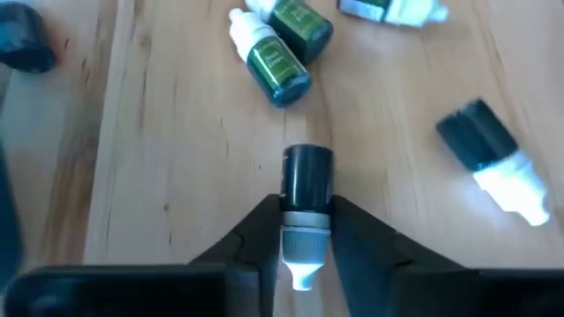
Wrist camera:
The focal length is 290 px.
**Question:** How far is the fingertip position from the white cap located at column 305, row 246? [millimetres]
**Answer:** About 19 millimetres.

